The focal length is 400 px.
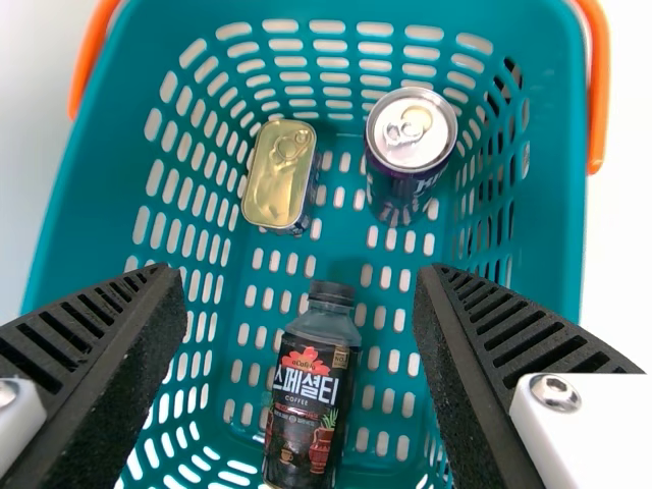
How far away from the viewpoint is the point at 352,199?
0.398 meters

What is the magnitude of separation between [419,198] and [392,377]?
6.88 inches

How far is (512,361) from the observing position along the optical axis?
0.259 feet

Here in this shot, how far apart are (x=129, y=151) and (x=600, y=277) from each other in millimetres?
369

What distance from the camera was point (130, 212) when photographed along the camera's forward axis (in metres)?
0.256

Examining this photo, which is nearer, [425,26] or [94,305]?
[94,305]

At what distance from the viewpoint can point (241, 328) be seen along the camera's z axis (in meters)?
0.390

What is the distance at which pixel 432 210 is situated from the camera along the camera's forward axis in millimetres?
386

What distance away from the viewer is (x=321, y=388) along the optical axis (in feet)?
0.992

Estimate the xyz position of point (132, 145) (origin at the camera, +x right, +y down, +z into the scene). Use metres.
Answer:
(-0.123, -0.060, 0.252)

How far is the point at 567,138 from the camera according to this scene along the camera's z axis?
7.12 inches

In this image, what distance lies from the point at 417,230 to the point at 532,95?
0.180 meters

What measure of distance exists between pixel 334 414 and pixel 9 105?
18.96 inches

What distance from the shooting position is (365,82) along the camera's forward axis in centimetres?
33.5

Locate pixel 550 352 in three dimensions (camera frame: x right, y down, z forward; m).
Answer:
(0.045, 0.023, 0.080)

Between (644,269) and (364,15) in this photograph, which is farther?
(644,269)

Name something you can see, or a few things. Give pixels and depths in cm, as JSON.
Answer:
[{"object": "soda can", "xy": [411, 138], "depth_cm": 24.2}, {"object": "flat tin", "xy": [278, 175], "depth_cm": 36.0}, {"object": "coffee bottle", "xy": [310, 392], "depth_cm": 30.3}]

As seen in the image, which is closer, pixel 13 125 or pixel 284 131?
pixel 284 131
